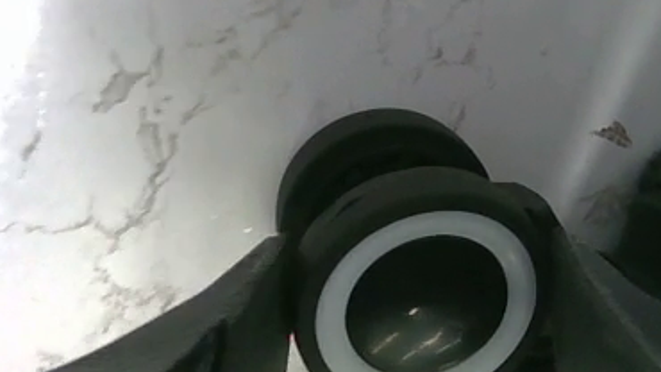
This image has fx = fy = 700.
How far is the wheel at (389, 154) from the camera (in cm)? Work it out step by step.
Actual size ≈ 4.5 cm
Edges: (278, 188), (456, 134)
Size in pixels = √((456 − 278)² + (188 − 134)²) = 186 px
Depth = focal length × actual size ÷ size in pixels = 700 × 4.5 ÷ 186 = 16.9 cm
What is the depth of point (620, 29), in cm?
19.2
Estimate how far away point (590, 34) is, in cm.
18.9
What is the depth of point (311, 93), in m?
0.167
